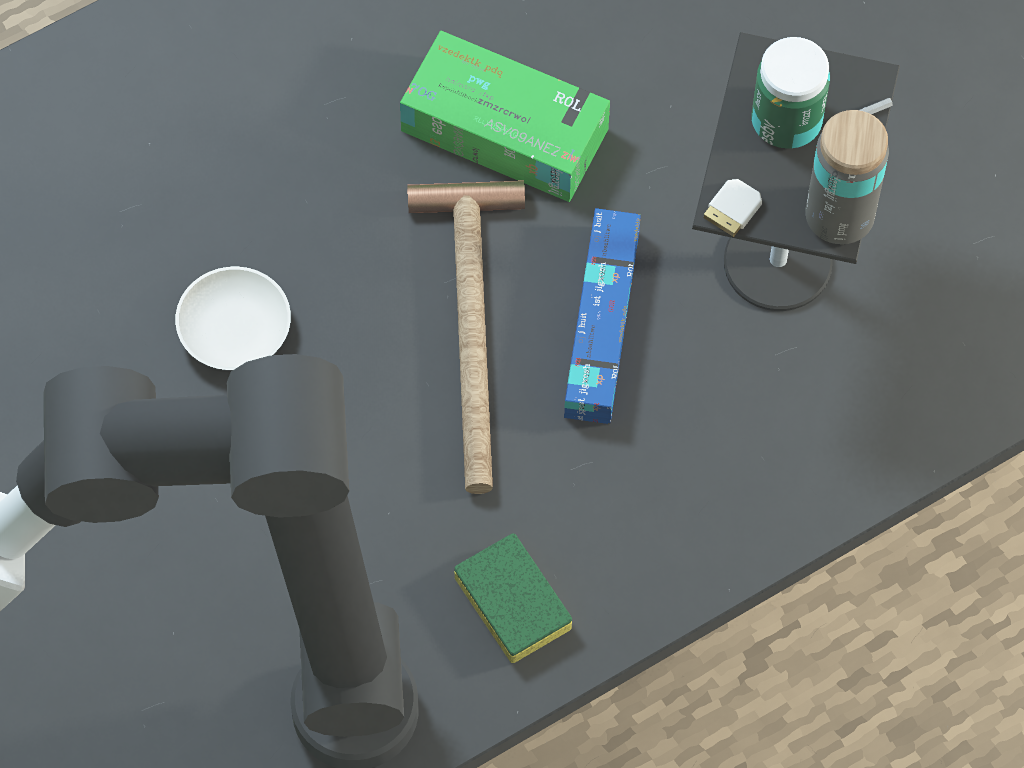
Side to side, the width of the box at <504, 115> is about 0.3 ft.
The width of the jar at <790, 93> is 0.2 ft.
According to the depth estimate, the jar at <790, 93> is 9.9 ft from the camera.
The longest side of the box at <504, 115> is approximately 0.6 ft.
